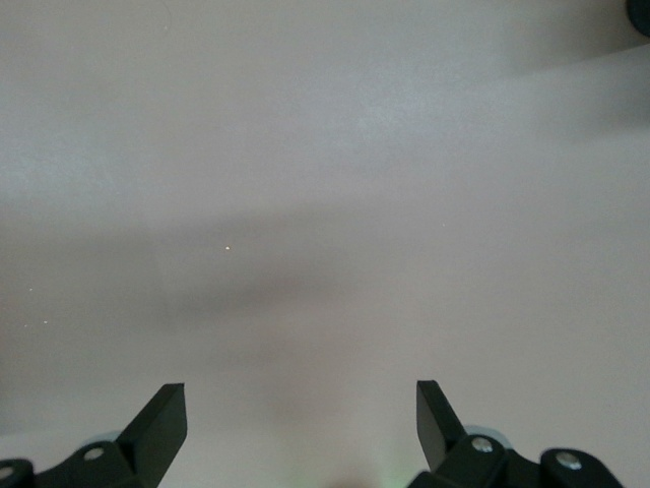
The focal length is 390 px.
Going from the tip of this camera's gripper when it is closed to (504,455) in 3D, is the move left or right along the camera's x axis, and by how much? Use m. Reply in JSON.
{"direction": "right", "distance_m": 0.055}

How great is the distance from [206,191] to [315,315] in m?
0.240

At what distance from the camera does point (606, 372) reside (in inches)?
23.54

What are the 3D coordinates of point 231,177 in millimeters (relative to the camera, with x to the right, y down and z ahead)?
(-135, -95, 549)

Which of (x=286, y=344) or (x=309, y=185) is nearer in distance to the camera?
(x=309, y=185)

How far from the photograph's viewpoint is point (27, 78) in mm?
528

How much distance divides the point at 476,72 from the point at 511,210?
7.53 inches

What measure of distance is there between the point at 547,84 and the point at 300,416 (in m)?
0.601

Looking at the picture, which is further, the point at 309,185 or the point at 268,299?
the point at 268,299

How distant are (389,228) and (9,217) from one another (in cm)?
55.5

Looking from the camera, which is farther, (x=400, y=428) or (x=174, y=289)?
(x=400, y=428)

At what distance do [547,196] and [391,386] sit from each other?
0.362 metres

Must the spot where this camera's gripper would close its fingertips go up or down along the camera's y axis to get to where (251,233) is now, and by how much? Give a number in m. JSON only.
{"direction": "up", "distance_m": 0.077}

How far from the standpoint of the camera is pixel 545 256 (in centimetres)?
56.0

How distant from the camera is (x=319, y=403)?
24.65 inches

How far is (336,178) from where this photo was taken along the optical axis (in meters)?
0.545

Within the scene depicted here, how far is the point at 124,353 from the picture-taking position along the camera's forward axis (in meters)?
0.617

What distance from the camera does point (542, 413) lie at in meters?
0.618

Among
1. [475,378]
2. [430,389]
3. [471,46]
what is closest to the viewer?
[430,389]

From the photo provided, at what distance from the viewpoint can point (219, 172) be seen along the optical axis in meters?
0.548

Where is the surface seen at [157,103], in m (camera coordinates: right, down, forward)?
(-0.230, -0.193, 0.529)

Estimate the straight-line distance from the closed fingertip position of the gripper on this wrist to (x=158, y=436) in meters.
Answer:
0.058

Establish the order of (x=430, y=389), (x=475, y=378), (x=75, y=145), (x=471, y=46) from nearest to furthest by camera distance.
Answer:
(x=430, y=389)
(x=471, y=46)
(x=75, y=145)
(x=475, y=378)

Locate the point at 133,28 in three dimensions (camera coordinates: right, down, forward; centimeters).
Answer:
(-25.4, -28.3, 50.9)

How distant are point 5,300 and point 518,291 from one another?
2.554ft

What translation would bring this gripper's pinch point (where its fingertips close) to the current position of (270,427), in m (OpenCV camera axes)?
(-0.082, 0.237, 0.476)

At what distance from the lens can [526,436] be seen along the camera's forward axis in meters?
0.628
